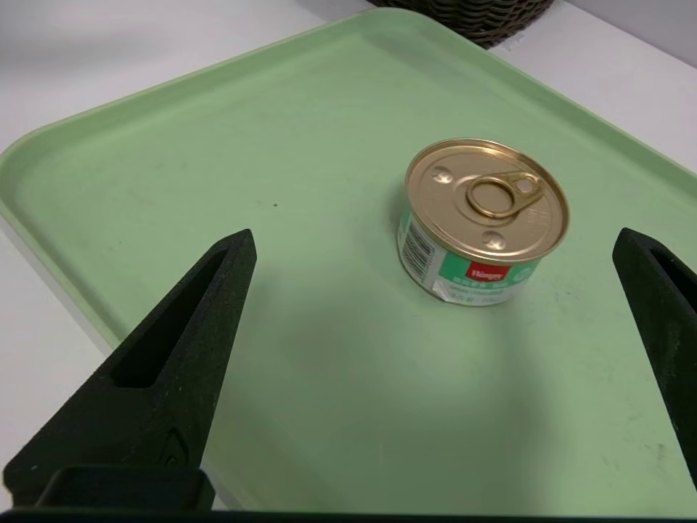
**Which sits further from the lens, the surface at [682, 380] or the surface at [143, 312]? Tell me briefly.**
It would be the surface at [143, 312].

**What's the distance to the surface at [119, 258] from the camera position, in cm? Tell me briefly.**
That's 19.4 centimetres.

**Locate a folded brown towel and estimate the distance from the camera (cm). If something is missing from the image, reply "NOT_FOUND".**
NOT_FOUND

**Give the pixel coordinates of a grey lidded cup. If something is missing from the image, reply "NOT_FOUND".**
NOT_FOUND

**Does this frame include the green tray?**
Yes

